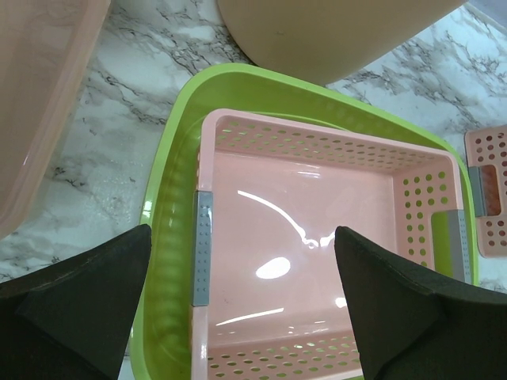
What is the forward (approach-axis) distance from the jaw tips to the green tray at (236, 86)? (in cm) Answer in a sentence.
The gripper's remaining advance to be level with the green tray at (236, 86) is 16.1 cm.
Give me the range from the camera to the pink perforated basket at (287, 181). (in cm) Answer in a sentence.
Along the camera's viewing axis, the pink perforated basket at (287, 181) is 35.1 cm out.
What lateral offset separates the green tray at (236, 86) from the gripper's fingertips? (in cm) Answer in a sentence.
Compared with the fingertips, the green tray at (236, 86) sits off to the side by 1.0 cm to the left.
